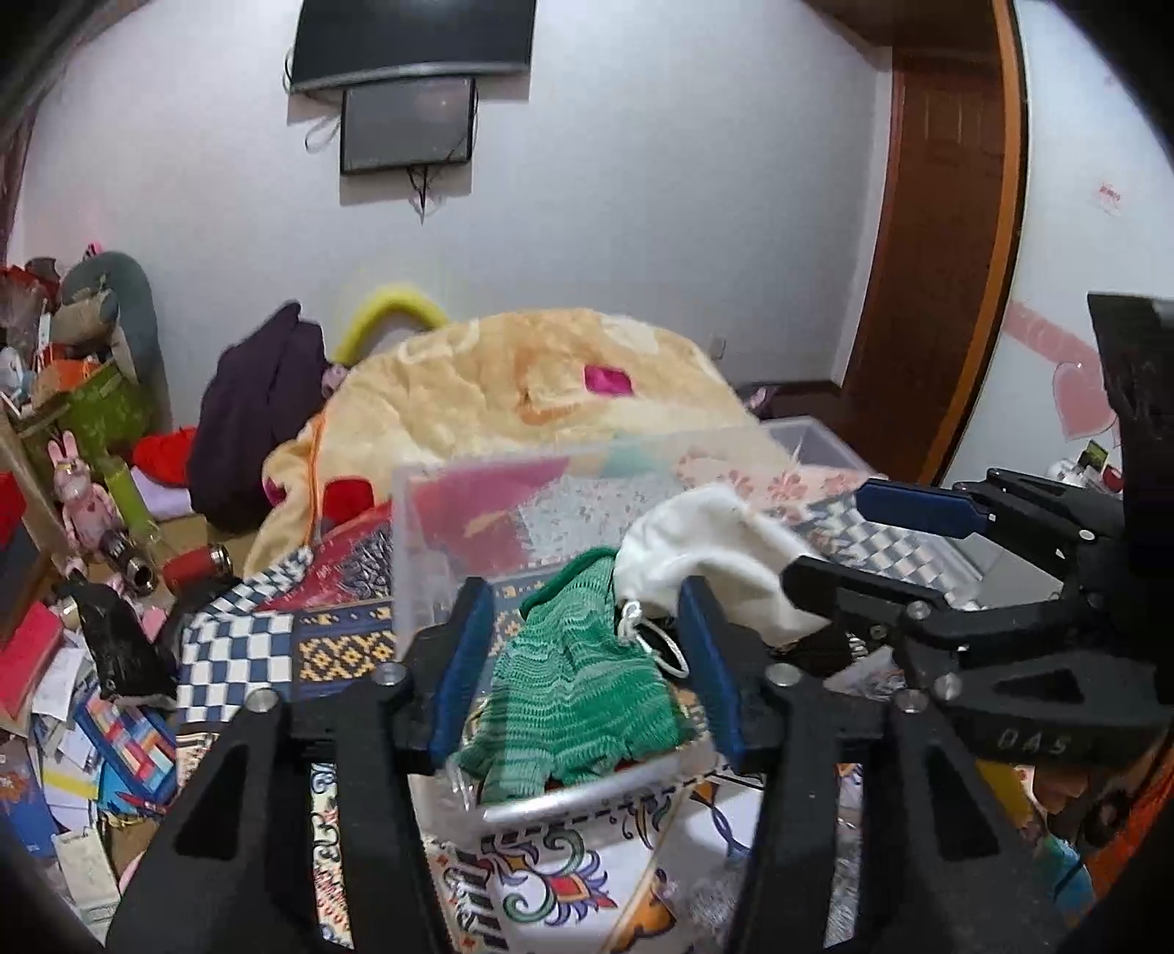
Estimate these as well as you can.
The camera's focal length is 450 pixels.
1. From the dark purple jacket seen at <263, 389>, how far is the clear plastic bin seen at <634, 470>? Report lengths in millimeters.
669 millimetres
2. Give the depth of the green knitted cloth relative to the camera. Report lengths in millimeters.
133 millimetres
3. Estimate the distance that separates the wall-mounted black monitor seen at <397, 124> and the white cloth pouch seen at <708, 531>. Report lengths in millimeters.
1375 millimetres
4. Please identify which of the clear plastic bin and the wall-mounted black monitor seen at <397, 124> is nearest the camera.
the clear plastic bin
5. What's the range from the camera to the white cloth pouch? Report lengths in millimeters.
175 millimetres
